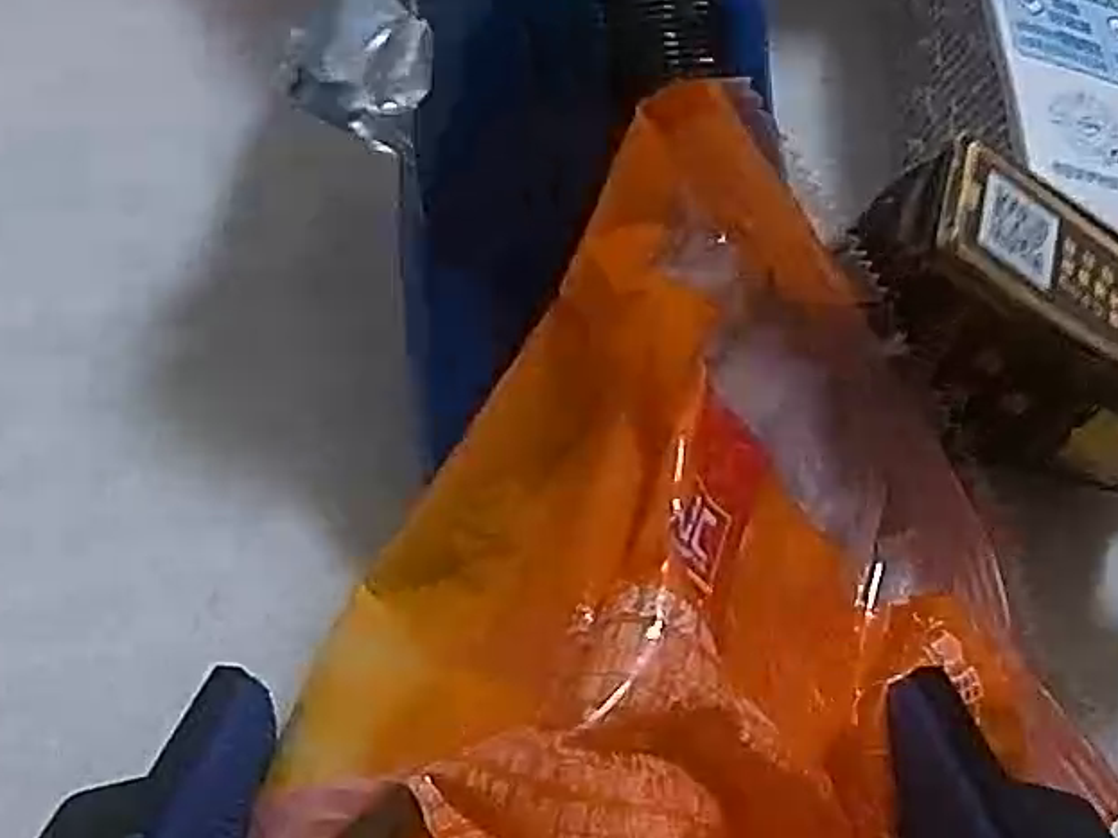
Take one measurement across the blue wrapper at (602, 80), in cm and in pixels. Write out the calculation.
Physical size ≈ 4.0 cm
Endpoints: (427, 80), (770, 80)
Size in pixels = 770 - 427 = 343 px
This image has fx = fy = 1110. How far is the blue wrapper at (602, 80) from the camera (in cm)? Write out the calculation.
Distance from the camera = focal length · physical size / size in pixels = 1110 · 4.0 / 343 = 12.9 cm
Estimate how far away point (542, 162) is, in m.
0.126
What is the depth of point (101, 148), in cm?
15.4
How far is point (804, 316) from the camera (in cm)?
12.1
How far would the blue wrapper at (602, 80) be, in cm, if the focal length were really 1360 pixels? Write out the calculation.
Distance from the camera = focal length · physical size / size in pixels = 1360 · 4.0 / 343 = 15.9 cm
